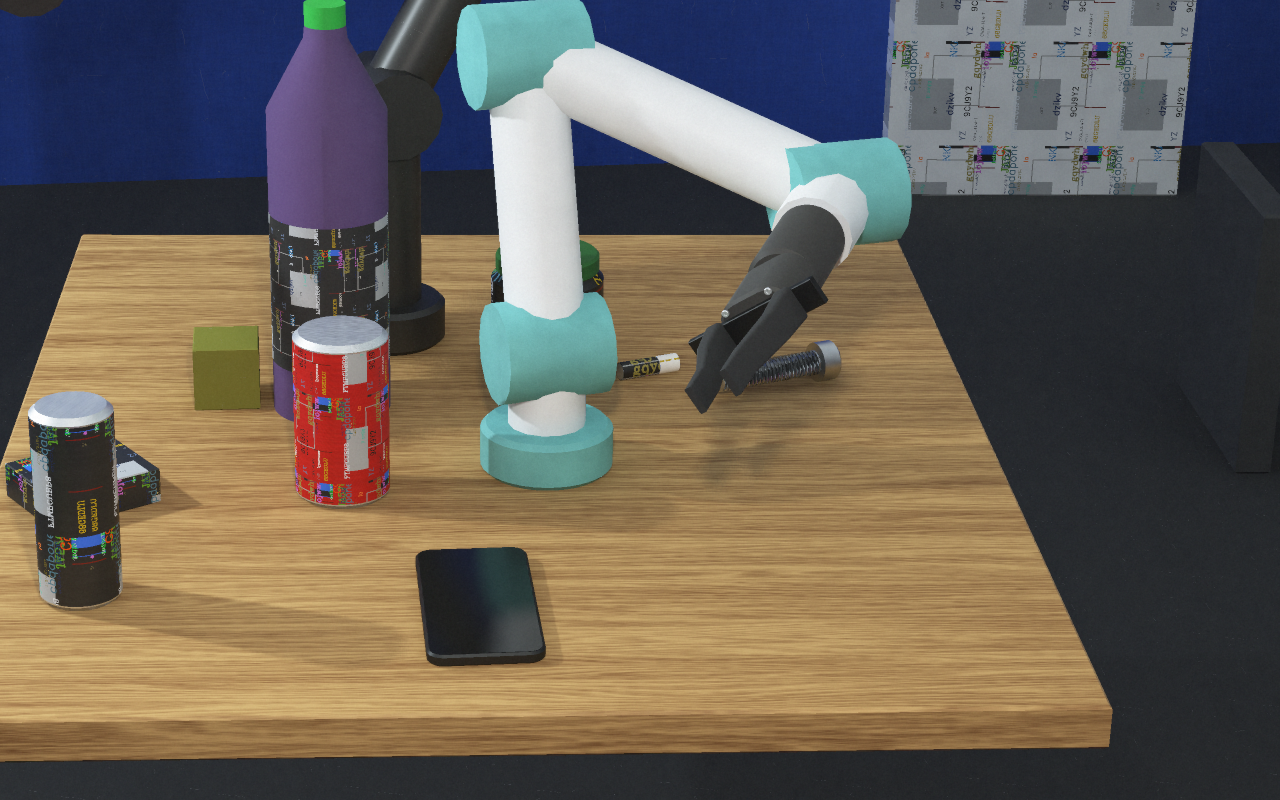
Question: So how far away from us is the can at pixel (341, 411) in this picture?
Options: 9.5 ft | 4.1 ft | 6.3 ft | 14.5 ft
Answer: 6.3 ft

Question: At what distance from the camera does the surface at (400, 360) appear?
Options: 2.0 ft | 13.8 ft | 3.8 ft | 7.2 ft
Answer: 7.2 ft

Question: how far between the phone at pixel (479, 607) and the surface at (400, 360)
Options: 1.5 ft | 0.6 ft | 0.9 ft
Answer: 1.5 ft

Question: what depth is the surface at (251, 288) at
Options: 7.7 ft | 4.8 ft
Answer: 7.7 ft

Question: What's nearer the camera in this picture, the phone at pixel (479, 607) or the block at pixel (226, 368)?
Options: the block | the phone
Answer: the phone

